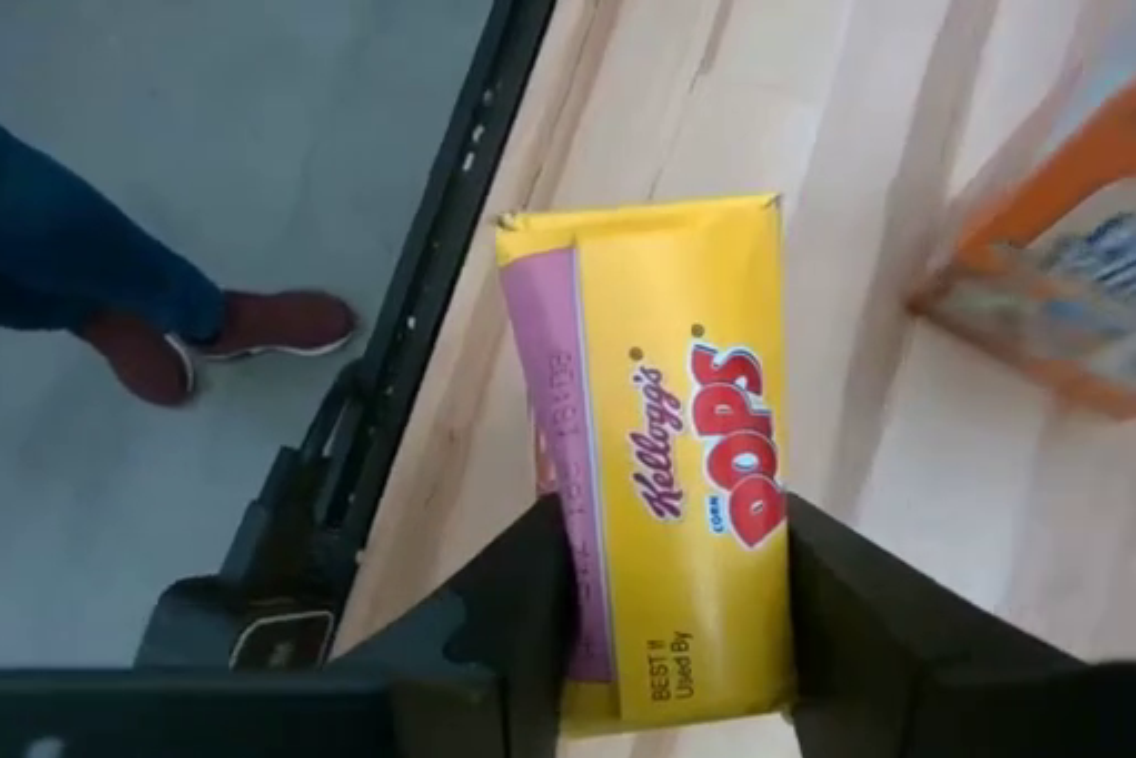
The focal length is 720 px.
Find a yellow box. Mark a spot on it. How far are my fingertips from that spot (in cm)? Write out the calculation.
Where the fingertips would meet: pixel (659, 525), depth ≈ 10.9 cm
Yellow box: pixel (679, 447), depth ≈ 8.1 cm
Ahead = object depth − fingertip depth = 8.1 − 10.9 = -2.8 cm
Right of the fingertips ≈ 0.0 cm
Down from the fingertips ≈ -1.3 cm
Total distance = √(ahead² + right² + down²) = √((-2.8)² + 0.0² + (-1.3)²) = 3.1 cm
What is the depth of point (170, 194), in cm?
116.9
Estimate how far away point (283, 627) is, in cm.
19.1
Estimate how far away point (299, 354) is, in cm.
107.7
